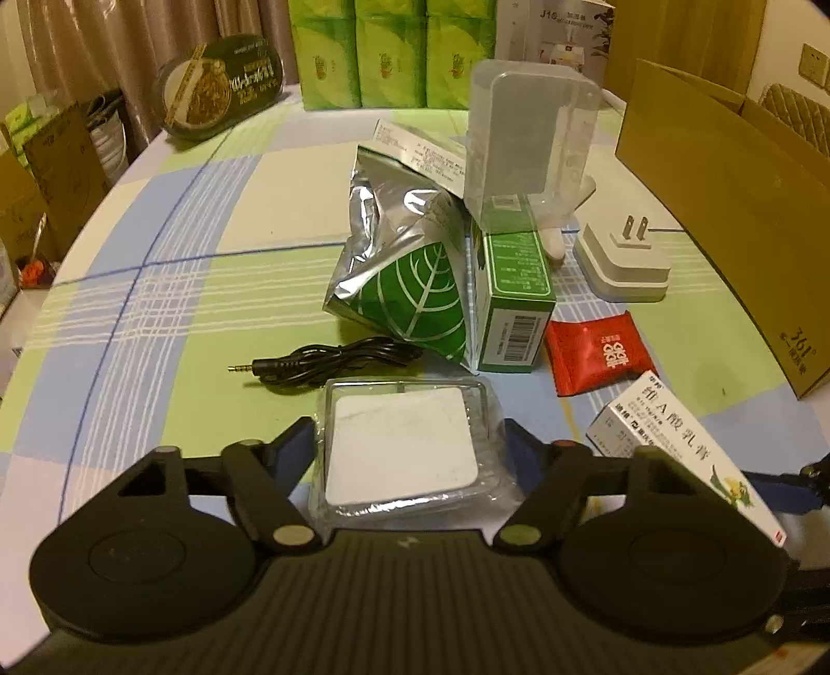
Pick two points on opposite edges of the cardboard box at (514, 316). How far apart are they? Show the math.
Real size: about 7.1 cm
Edge pixels: (513, 232), (515, 372)
Size in pixels = sqrt((515 - 513)^2 + (372 - 232)^2) = 140 px
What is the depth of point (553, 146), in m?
0.15
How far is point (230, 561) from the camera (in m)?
0.05
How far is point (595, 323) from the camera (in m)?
0.20
